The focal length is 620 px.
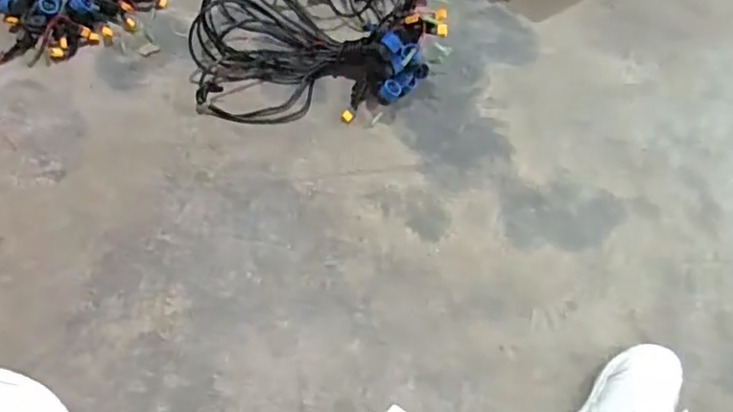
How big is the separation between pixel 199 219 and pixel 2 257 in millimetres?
283

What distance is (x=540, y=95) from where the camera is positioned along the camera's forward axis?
1166 millimetres

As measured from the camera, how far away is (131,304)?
861 mm

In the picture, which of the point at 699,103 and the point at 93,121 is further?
the point at 699,103

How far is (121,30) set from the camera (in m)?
1.05

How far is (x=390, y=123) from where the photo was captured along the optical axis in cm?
106.7

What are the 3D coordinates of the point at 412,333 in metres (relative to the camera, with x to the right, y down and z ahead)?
(0.063, 0.185, 0.920)

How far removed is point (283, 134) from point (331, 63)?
15.5cm

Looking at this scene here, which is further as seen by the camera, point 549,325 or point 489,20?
point 489,20

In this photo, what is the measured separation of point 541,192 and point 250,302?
20.04 inches

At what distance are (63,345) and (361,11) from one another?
0.75 m

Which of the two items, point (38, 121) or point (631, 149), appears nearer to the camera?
point (38, 121)

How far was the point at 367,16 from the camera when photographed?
3.719 ft

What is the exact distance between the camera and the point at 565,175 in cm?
107.3

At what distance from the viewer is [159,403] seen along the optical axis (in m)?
0.81

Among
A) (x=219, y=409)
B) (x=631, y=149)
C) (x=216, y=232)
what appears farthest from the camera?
(x=631, y=149)

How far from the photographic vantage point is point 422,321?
93.2 cm

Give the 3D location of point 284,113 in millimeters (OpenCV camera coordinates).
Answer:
(-141, -158, 1042)

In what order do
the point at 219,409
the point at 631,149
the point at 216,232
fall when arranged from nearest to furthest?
the point at 219,409
the point at 216,232
the point at 631,149

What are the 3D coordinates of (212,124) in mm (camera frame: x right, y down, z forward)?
(-259, -137, 1013)

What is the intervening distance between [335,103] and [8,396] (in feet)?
2.13

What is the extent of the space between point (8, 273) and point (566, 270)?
2.723 feet

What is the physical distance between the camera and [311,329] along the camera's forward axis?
2.913 feet
